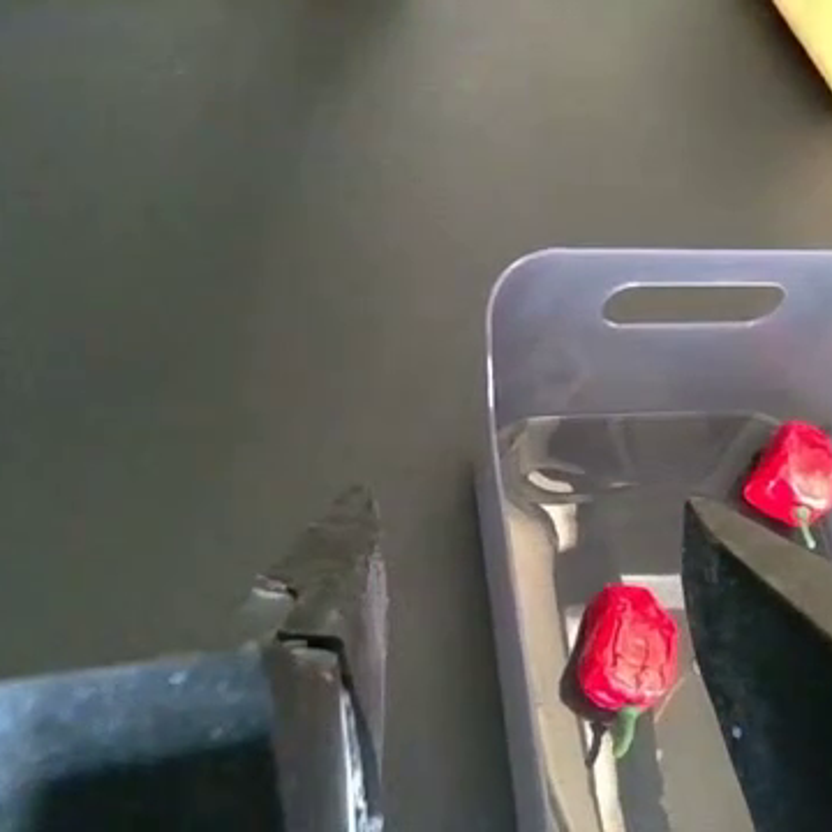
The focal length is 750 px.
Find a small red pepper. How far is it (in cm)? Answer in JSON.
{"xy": [793, 488], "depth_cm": 24.6}
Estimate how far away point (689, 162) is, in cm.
35.7
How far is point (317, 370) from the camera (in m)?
0.27
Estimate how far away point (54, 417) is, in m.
0.24
